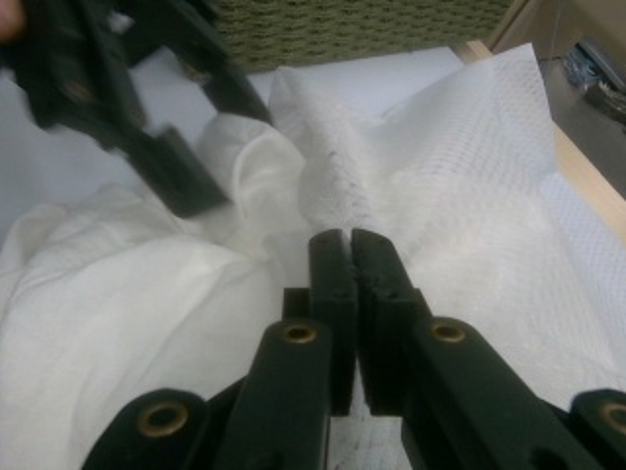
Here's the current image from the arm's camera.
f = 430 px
- Is the spot at pixel <100, 376> nearer the camera than the spot at pixel <317, 261>, or is it the reverse?
- the spot at pixel <317, 261>
- What's the z-distance of the cloth at pixel <118, 294> from the camera? Report lengths in centimetres.
- about 16.4 centimeters
- Guess how far the spot at pixel <388, 388> is from the lens. Report lengths in centimetres.
- about 7.7 centimeters
- In this image, is the spot at pixel <47, 361> over 9 centimeters away from the camera? (Y/N)
- Y
